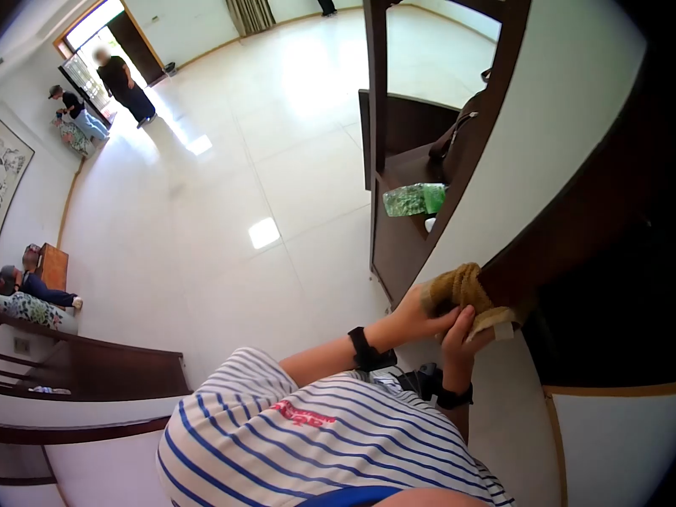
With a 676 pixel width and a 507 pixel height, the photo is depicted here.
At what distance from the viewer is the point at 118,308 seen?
152.0 centimetres

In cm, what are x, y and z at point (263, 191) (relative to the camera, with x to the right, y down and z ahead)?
(-52.9, -45.0, 177.9)

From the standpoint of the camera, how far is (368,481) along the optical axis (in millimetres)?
141

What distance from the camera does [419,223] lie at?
599mm

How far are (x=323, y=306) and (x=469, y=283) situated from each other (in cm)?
121.9

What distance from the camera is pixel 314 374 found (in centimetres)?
34.5

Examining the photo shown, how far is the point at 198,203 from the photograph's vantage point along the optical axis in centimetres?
183.8

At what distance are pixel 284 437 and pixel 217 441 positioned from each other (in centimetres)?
5.7

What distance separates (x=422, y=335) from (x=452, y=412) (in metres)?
0.15

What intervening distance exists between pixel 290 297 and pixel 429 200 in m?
1.10

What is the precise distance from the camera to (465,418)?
33.2 cm

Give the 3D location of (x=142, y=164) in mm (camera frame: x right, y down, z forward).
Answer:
(-2538, -1235, 2565)

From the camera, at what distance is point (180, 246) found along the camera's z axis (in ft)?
5.60

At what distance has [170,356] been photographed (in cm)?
127.7

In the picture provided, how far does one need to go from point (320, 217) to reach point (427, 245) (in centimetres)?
107.8

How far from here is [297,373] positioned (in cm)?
34.3

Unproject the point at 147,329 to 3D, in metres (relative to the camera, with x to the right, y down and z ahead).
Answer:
(-1.363, 0.524, 1.445)
